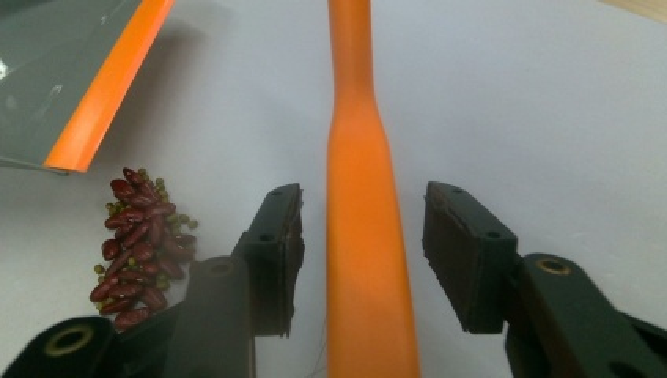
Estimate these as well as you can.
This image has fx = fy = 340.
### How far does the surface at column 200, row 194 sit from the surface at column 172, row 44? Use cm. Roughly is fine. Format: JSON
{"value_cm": 14}

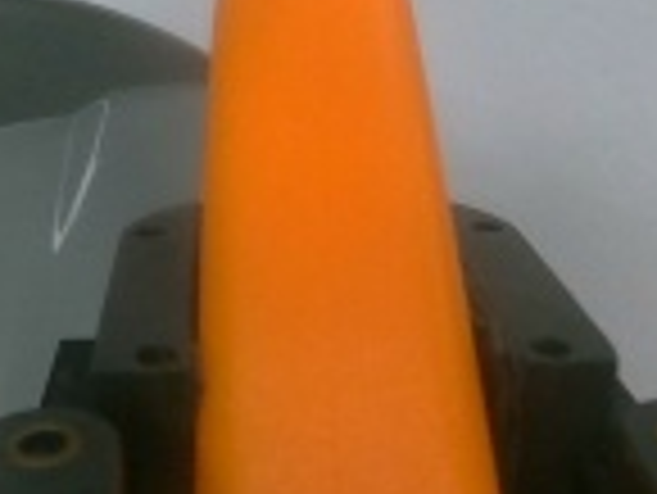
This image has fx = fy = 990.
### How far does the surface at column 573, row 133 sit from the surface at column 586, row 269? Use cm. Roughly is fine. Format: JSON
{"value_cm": 3}

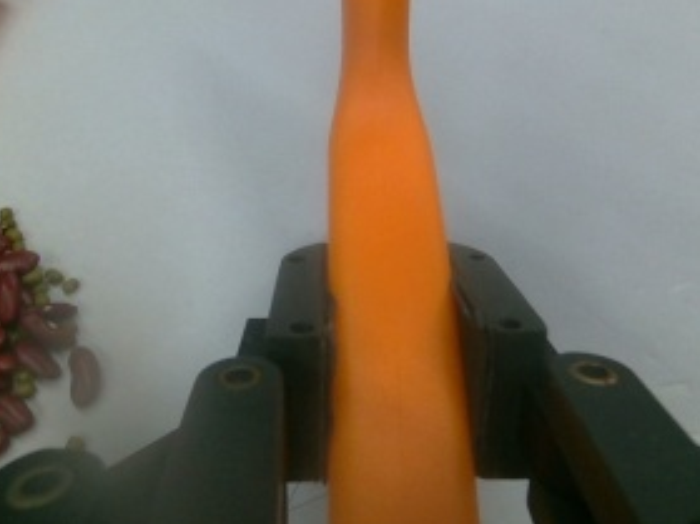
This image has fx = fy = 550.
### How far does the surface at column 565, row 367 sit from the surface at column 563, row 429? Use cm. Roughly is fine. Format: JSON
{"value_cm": 1}

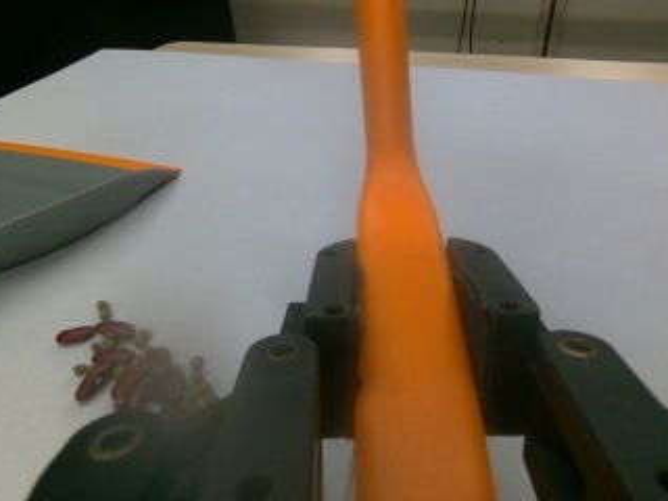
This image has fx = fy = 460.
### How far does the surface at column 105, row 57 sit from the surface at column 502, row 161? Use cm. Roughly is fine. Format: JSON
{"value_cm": 43}

